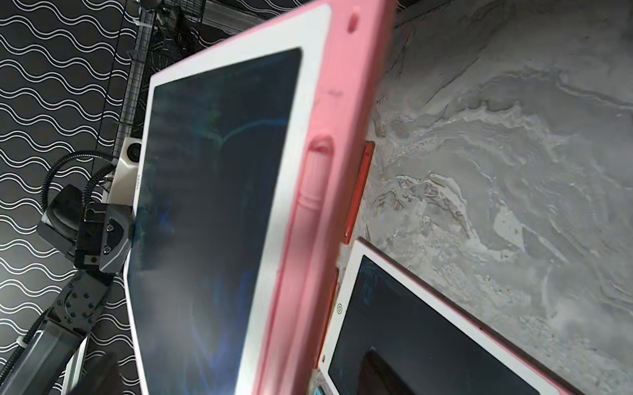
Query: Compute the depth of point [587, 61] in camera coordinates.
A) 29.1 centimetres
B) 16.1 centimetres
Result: A
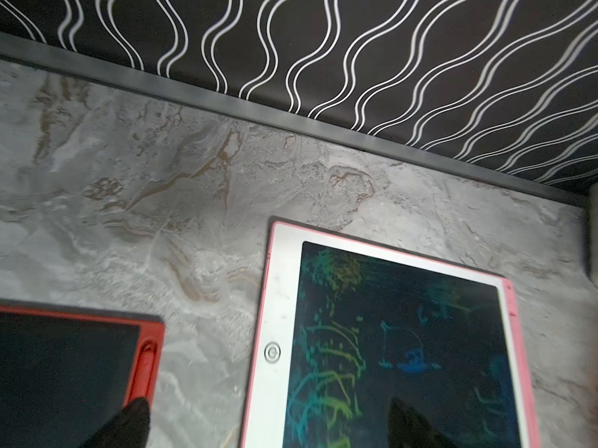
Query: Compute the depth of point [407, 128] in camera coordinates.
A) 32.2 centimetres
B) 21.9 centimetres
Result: A
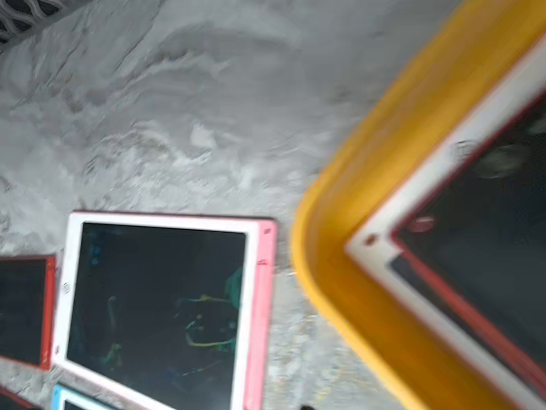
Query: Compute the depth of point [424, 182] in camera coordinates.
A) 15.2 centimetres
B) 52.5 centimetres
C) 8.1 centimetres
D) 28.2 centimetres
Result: D
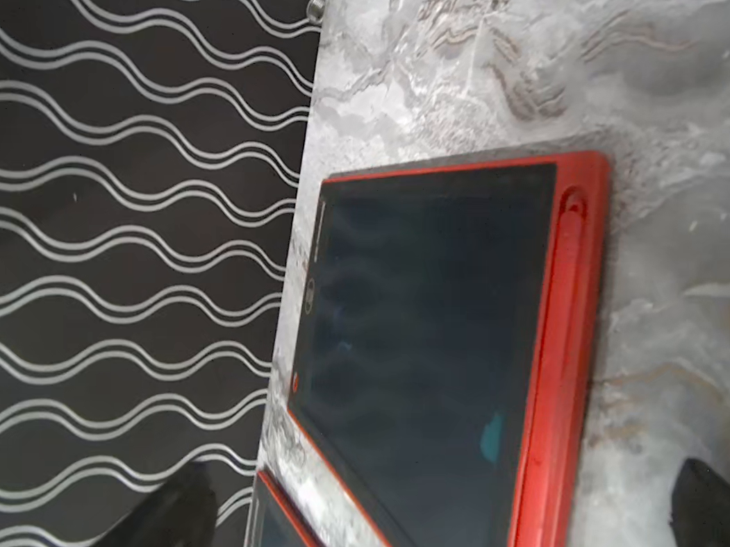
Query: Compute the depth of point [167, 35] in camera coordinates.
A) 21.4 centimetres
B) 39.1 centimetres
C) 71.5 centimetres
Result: B
